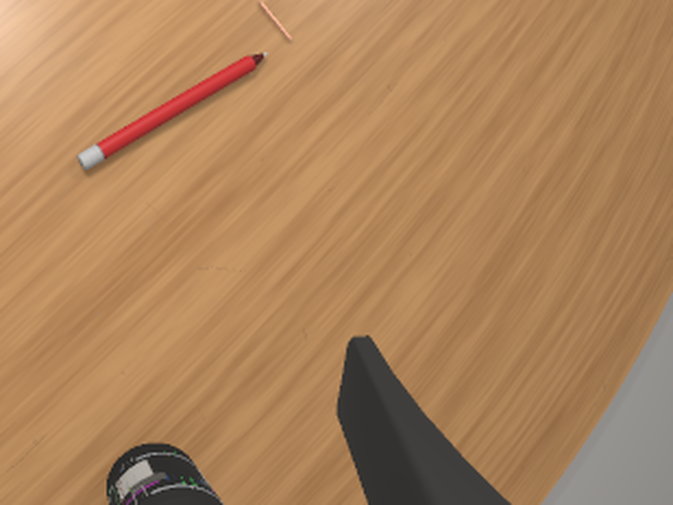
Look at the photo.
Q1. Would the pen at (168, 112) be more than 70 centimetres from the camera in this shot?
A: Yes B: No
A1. B

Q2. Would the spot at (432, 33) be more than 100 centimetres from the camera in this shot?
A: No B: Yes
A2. A

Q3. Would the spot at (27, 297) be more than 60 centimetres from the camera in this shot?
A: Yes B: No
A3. B

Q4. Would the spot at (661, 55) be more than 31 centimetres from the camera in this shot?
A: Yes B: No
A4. A

